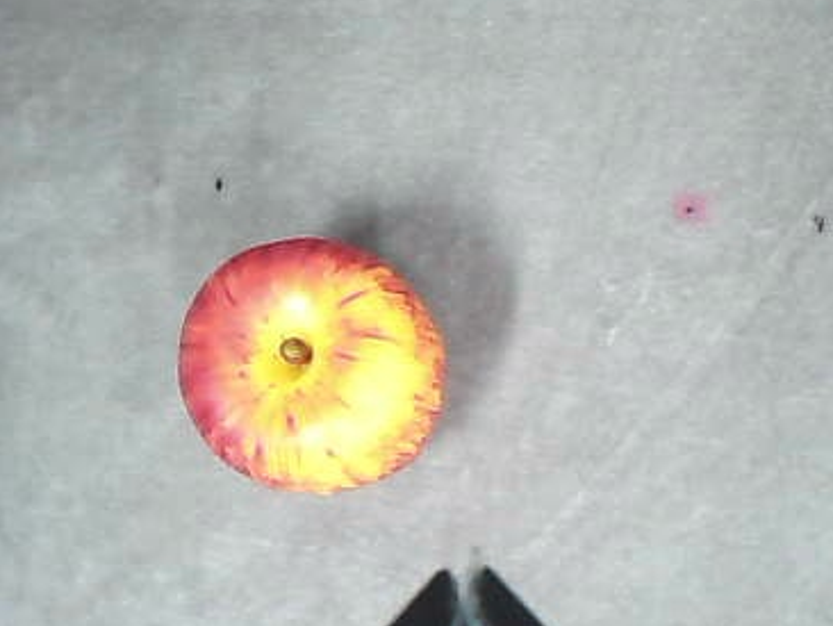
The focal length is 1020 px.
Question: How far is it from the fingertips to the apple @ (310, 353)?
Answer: It's 16.1 cm.

